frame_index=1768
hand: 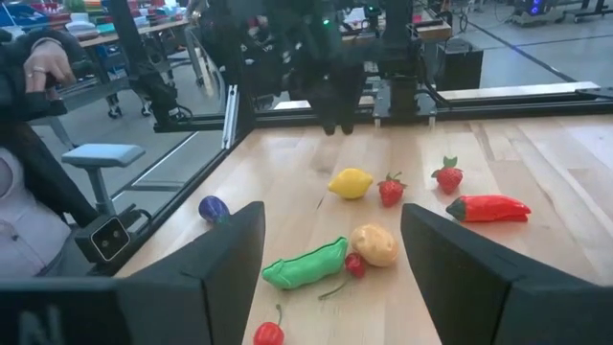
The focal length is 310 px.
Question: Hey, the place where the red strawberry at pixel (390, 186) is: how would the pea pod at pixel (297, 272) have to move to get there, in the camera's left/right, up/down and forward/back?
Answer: 12.2 cm to the right, 8.2 cm up and 10.2 cm forward

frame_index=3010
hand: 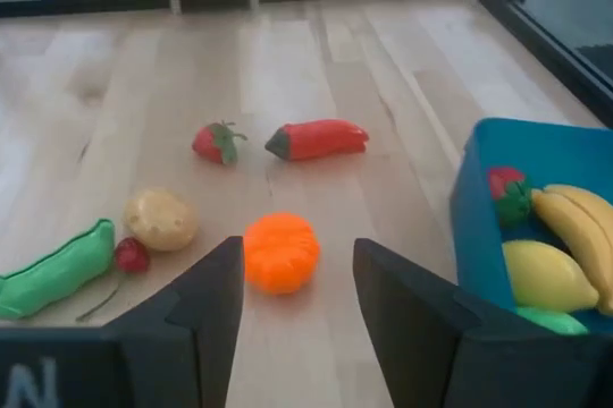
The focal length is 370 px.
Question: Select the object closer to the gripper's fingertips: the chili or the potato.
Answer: The potato

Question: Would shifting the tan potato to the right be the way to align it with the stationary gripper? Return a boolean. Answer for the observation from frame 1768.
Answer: False

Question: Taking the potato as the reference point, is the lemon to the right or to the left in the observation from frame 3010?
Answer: Right

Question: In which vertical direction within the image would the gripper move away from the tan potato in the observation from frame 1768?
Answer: Up

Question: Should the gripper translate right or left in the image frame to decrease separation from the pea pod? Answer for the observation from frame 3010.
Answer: Left

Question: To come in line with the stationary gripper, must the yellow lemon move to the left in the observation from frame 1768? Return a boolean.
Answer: True

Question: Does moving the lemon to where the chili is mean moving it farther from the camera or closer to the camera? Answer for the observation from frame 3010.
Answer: Farther

